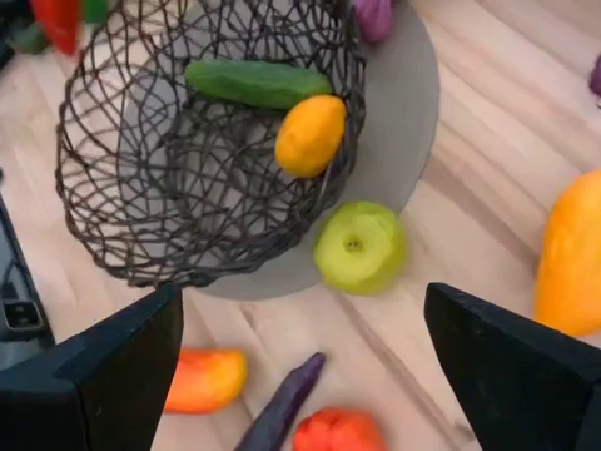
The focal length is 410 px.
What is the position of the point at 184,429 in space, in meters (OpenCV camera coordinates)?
(-0.116, 0.203, 0.394)

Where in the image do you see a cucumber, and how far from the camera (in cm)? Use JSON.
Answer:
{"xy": [256, 83], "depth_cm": 39.5}

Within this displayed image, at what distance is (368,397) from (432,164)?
0.668 feet

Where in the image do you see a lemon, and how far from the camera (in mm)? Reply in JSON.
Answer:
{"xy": [311, 133], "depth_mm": 332}

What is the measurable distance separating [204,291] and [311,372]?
5.56 inches

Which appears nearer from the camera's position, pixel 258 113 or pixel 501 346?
pixel 501 346

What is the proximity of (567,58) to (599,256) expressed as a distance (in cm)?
17.2

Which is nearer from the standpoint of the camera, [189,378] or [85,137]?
[189,378]

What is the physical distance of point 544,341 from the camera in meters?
0.074

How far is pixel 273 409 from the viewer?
0.344 metres

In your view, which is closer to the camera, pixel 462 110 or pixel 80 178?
pixel 462 110

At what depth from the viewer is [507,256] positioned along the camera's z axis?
0.323 meters

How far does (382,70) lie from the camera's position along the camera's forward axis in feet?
1.279

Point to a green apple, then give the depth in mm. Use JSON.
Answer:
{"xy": [358, 246], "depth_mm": 307}

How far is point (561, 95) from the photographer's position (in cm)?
33.1

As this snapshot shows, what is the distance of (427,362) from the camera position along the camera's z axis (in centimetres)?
32.8

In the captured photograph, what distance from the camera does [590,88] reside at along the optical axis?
11.61 inches

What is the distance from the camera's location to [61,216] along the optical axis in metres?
0.524

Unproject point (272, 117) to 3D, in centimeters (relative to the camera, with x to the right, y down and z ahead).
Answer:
(-3.0, -11.2, 42.2)

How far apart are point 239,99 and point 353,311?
9.45 inches
